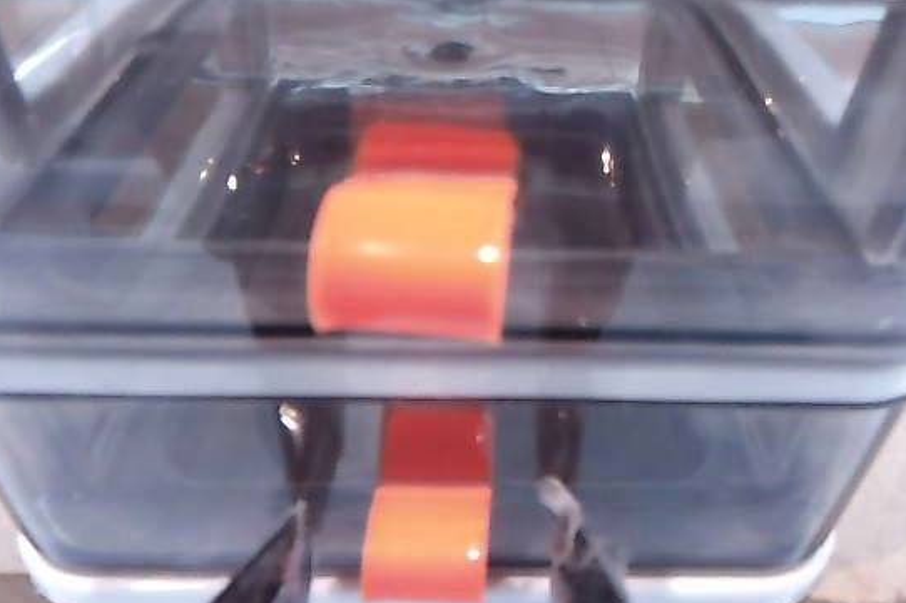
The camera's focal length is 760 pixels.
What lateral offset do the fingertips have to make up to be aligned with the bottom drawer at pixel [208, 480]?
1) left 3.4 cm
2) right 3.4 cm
1) left 3.4 cm
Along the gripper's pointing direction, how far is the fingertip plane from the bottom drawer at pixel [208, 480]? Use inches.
0.6 in.
